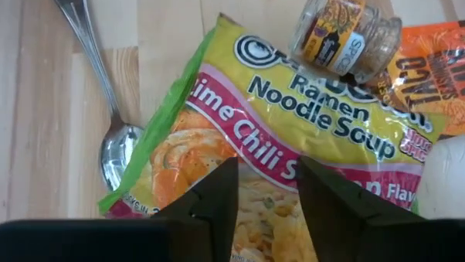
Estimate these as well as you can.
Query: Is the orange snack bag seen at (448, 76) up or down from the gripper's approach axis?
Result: up
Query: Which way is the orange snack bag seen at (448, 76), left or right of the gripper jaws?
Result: right
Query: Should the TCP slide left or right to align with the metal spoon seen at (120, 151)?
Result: left
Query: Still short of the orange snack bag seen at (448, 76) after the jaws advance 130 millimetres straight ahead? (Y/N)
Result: N
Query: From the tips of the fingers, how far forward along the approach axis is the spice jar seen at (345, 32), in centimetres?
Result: 3.9
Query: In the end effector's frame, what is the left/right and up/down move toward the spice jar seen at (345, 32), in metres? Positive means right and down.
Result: (+0.039, -0.057)
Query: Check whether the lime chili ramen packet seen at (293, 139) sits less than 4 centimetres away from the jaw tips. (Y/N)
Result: Y
